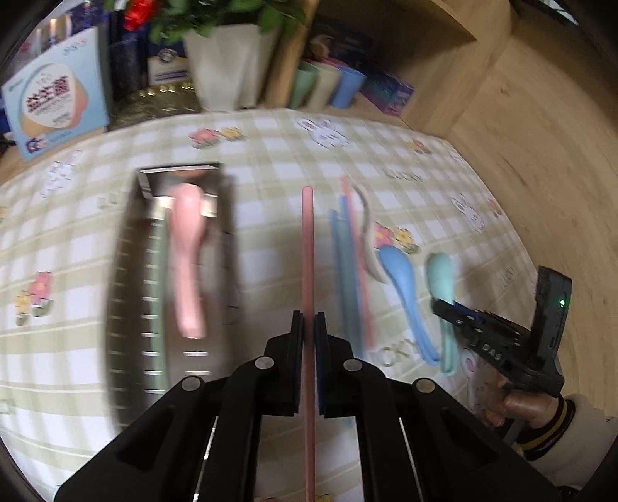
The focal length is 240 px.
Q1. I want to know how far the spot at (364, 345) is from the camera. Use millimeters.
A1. about 205 mm

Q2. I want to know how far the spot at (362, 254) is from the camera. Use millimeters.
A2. about 258 mm

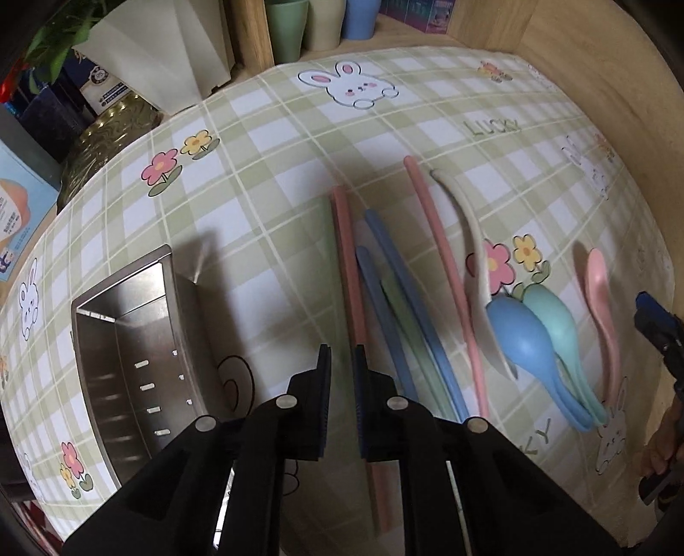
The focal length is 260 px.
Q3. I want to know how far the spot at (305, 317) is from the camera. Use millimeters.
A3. about 147 mm

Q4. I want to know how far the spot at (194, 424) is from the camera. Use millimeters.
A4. about 63 mm

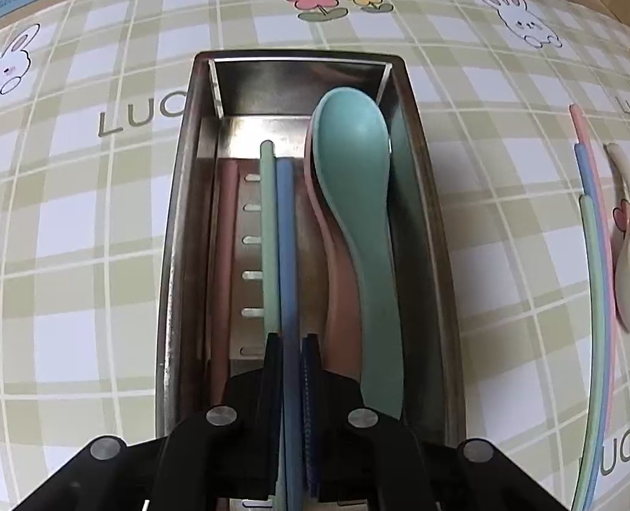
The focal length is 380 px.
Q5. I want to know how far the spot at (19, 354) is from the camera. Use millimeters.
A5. about 133 mm

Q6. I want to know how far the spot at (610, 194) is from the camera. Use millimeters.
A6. about 199 mm

